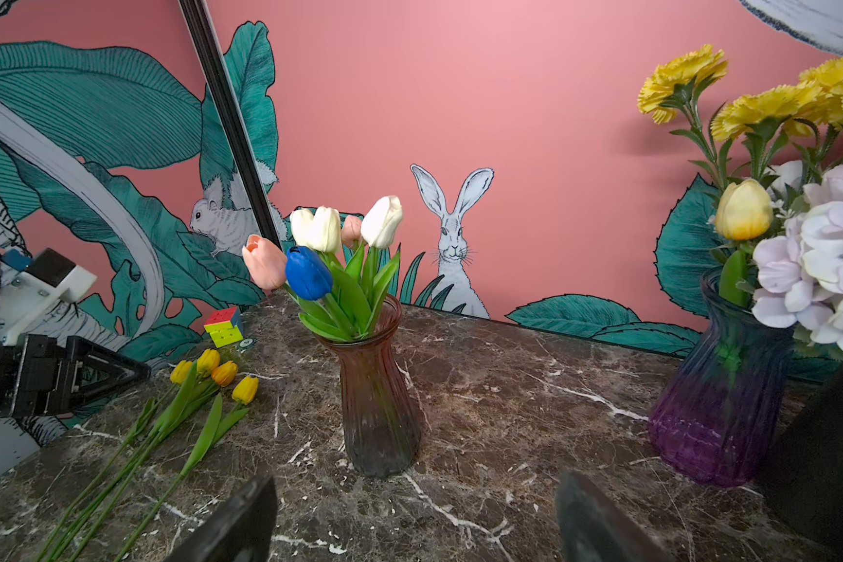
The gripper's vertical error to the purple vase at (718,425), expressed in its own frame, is 17.7 cm down.
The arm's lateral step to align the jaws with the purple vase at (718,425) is 32.2 cm right.
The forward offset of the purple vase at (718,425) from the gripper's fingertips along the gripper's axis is 19.4 cm.
